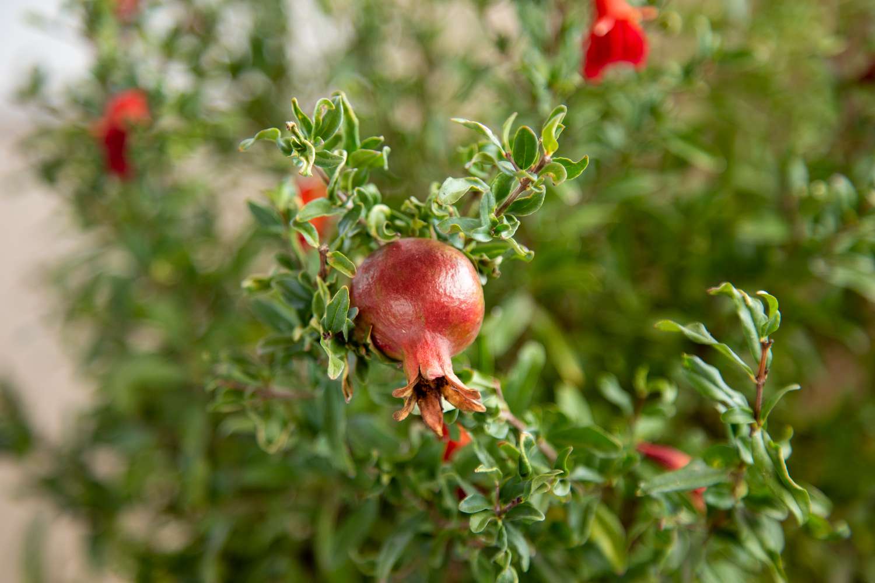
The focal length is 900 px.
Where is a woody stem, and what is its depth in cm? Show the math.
Location: (761, 378)
Opposite edges: (757, 425), (766, 340)
Size in the image = sqrt((766 - 757)**2 + (425 - 340)**2) = 85 px
True size ~ 2.7 cm
Distance from the camera = focal length * true size / size in the image = 900 * 2.7 / 85 = 28.6 cm
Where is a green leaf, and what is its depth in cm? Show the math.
Location: (337, 427)
Opposite edges: (329, 383), (346, 474)
Size in the image = sqrt((346 - 329)**2 + (474 - 383)**2) = 93 px
True size ~ 3.3 cm
Distance from the camera = focal length * true size / size in the image = 900 * 3.3 / 93 = 31.9 cm
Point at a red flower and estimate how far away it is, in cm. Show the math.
Location: (120, 127)
Opposite edges: (111, 172), (129, 89)
Size in the image = sqrt((129 - 111)**2 + (172 - 89)**2) = 85 px
True size ~ 4.3 cm
Distance from the camera = focal length * true size / size in the image = 900 * 4.3 / 85 = 45.5 cm
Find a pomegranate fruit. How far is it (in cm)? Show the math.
Location: (423, 320)
Opposite edges: (403, 239), (442, 434)
Size in the image = sqrt((442 - 403)**2 + (434 - 239)**2) = 199 px
True size ~ 5.7 cm
Distance from the camera = focal length * true size / size in the image = 900 * 5.7 / 199 = 25.8 cm
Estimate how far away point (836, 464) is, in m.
0.489
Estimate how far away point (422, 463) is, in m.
0.323
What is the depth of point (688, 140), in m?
0.420
